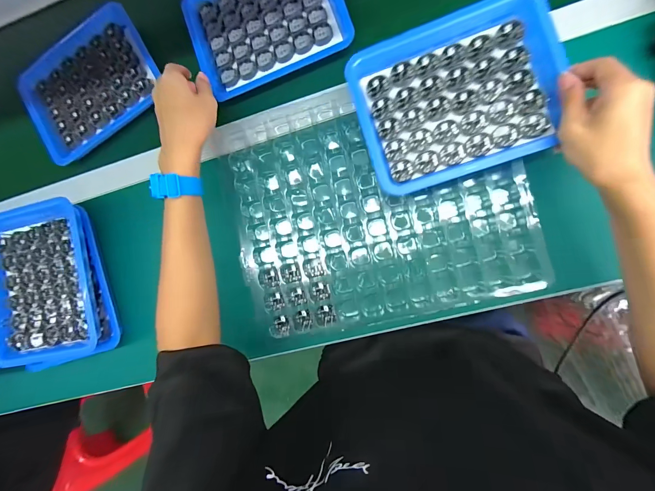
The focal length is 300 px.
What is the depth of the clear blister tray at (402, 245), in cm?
38.8
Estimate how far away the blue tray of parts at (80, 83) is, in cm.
46.3
